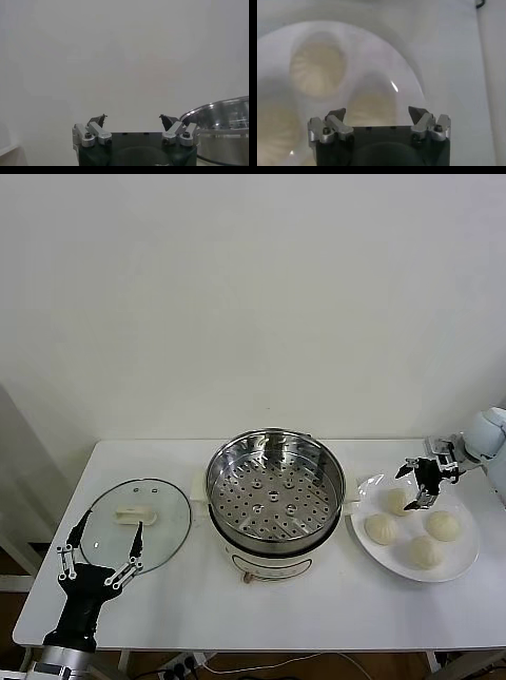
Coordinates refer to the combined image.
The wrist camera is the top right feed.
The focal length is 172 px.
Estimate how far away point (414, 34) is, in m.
0.333
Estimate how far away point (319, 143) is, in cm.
14.7
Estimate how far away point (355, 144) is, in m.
0.146
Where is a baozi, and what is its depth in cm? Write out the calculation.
Pixel: (317, 68)
Edge pixels: (317, 40), (317, 97)
Size in the image = 97 − 40 = 57 px
Physical size ≈ 9.0 cm
Distance = focal length × physical size ÷ size in the image = 172 × 9.0 ÷ 57 = 27.2 cm
